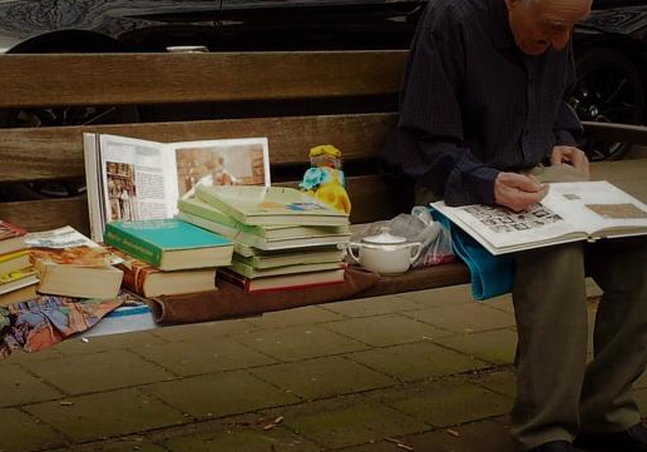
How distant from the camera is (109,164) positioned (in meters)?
4.06

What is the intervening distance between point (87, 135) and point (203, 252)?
1.98ft

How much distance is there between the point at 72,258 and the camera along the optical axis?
3.68 m

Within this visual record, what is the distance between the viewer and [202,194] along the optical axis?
4027 mm

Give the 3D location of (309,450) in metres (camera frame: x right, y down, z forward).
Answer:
(-0.04, 0.66, 4.20)

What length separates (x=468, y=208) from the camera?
420 cm

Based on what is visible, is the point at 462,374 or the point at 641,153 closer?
the point at 462,374

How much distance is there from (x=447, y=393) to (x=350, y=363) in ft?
1.33

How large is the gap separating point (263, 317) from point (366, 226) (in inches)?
44.0

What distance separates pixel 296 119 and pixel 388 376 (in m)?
0.97

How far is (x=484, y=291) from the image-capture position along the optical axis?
421 centimetres

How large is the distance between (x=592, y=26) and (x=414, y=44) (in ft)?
17.7

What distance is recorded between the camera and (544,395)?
13.3 feet

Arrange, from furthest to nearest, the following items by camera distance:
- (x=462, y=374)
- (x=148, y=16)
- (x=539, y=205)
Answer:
(x=148, y=16) → (x=462, y=374) → (x=539, y=205)

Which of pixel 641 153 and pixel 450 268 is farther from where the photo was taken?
pixel 641 153

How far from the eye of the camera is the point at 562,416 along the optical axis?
4045 millimetres

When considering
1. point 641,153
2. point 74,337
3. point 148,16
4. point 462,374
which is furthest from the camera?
point 641,153

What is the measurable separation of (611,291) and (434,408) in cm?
72

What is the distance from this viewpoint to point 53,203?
4.10m

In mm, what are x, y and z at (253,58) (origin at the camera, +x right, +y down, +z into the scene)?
(-215, -519, 4424)

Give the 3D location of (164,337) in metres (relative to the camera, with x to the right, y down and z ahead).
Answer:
(-0.58, 0.41, 5.23)

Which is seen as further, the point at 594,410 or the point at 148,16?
the point at 148,16

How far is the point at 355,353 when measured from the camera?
5168 mm
